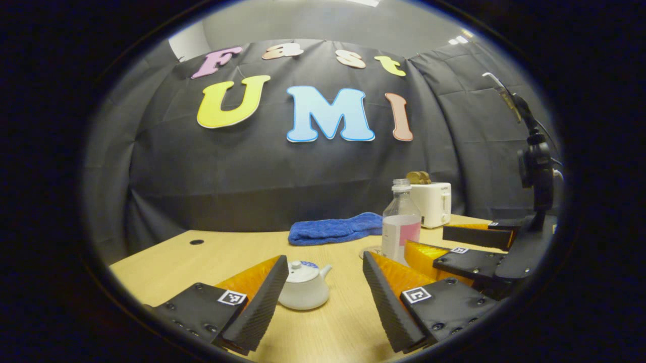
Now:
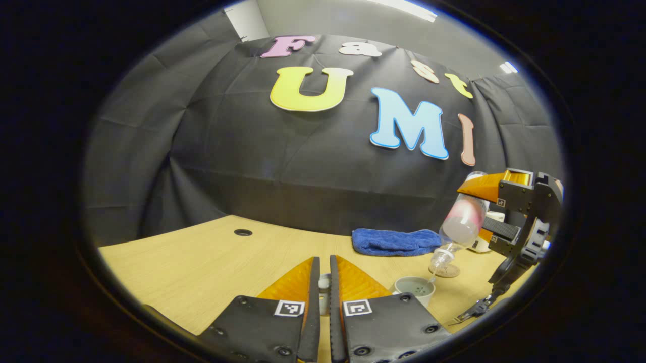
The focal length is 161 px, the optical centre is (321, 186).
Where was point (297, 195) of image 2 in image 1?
[234, 202]
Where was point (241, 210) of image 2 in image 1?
[196, 224]
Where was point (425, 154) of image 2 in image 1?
[347, 140]
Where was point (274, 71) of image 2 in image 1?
[201, 91]
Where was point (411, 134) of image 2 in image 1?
[329, 123]
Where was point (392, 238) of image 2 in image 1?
[325, 227]
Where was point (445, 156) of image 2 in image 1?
[371, 137]
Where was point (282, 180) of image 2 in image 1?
[219, 191]
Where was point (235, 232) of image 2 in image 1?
[190, 242]
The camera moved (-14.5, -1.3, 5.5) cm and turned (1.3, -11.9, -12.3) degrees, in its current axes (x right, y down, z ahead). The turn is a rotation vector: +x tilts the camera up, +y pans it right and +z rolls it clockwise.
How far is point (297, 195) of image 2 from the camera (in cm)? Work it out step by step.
Match in image 1: (234, 202)
Lens distortion: too large to triangulate
Depth: about 58.1 cm
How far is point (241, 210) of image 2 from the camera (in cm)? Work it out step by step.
Match in image 1: (196, 224)
Lens distortion: too large to triangulate
Depth: about 60.7 cm
